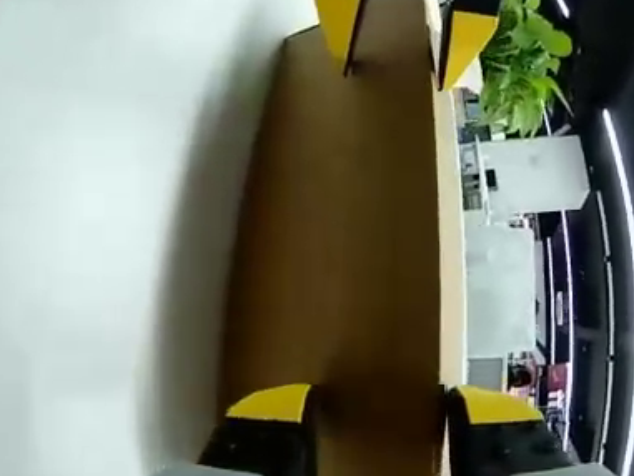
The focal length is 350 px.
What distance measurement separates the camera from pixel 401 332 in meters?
0.117

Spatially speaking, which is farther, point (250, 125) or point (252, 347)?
point (250, 125)

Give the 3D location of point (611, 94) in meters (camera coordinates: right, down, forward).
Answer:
(3.481, -1.775, 2.848)

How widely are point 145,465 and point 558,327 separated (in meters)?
5.974

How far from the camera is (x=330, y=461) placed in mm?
112

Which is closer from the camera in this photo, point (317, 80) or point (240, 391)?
point (240, 391)

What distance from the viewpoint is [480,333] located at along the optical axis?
1.081 meters

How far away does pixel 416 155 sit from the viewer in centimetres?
13.7

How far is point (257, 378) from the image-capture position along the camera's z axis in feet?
0.471

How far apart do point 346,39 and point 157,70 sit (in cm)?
9.2

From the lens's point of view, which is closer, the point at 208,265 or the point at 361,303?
the point at 361,303

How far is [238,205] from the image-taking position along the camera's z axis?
0.184 m

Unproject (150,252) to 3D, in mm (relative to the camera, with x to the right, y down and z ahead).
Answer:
(-69, 6, 133)

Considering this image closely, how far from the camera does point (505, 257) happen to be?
1.121 meters

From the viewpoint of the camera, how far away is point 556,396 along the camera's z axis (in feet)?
8.413

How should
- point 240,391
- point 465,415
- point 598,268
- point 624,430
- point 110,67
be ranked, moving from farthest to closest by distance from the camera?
point 598,268
point 624,430
point 240,391
point 110,67
point 465,415

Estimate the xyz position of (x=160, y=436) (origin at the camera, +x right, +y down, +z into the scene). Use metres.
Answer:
(-0.070, 0.083, 0.122)

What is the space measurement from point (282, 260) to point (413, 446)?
0.305 ft

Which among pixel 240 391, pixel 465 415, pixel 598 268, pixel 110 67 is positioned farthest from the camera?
pixel 598 268

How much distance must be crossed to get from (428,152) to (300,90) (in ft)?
0.307

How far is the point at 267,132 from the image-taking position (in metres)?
0.194

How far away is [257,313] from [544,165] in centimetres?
590.7

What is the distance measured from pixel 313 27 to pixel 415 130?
5.04 inches
